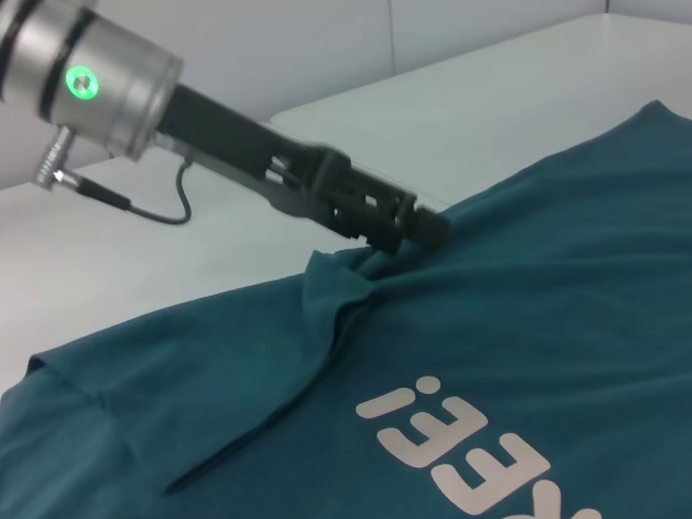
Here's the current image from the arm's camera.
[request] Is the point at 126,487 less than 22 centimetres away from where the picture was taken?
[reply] No.
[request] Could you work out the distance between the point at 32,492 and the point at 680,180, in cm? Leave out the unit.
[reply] 54.6
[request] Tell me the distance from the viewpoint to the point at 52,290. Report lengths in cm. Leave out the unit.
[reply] 63.0
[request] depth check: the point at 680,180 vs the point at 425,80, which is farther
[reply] point at 425,80
